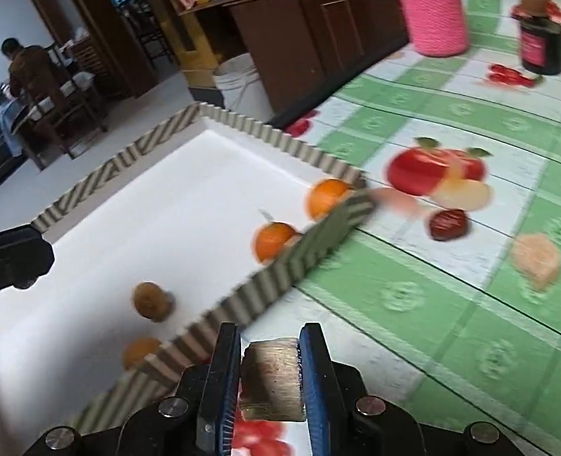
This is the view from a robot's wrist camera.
Which is closer to the camera if you compare pixel (271, 201) and pixel (317, 89)? pixel (271, 201)
What's the distance from my viewpoint to pixel (4, 99) (metres)? 3.400
I'm checking: pixel (162, 182) further than 0.48 m from the camera? no
Which is nearer in depth, pixel (116, 386) or pixel (260, 64)? pixel (116, 386)
What's the 3D distance pixel (116, 386) to pixel (162, 182) (metres)? 0.221
I want to know how far pixel (205, 122) is from the camera. Measure in metres. 0.388
Determine the distance from pixel (260, 64) to pixel (271, 201). Measure in metres. 1.568
